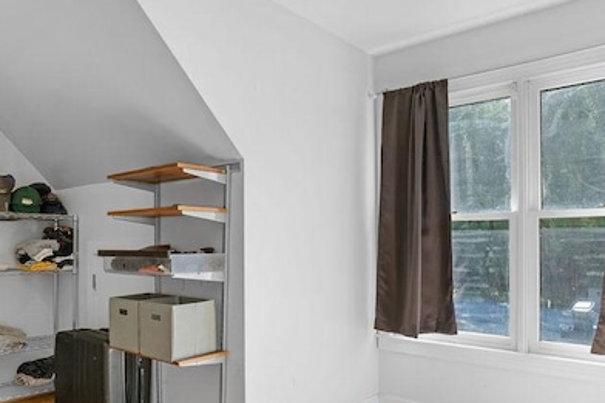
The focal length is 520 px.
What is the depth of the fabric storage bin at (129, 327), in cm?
286.7
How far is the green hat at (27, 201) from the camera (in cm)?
385.2
